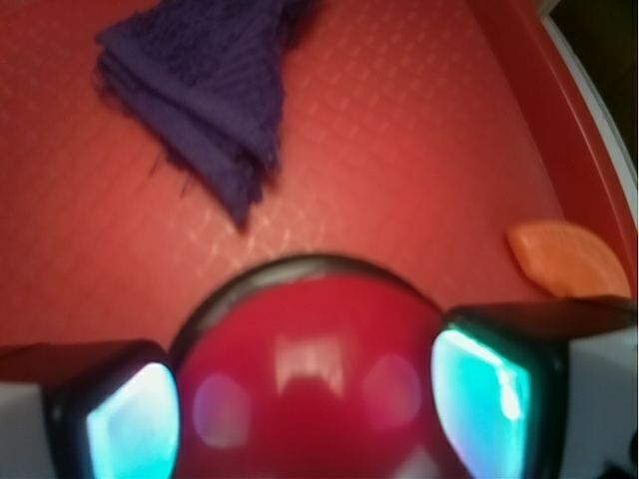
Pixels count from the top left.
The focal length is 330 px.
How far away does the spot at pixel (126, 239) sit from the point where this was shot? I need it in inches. 4.1 inches
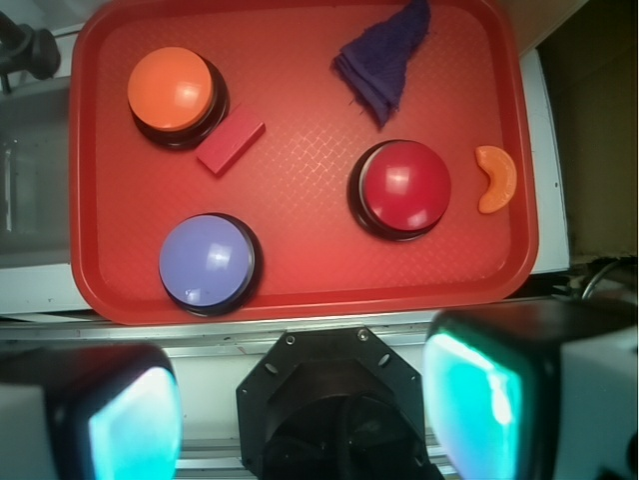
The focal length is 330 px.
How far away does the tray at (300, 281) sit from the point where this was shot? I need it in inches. 11.5 inches
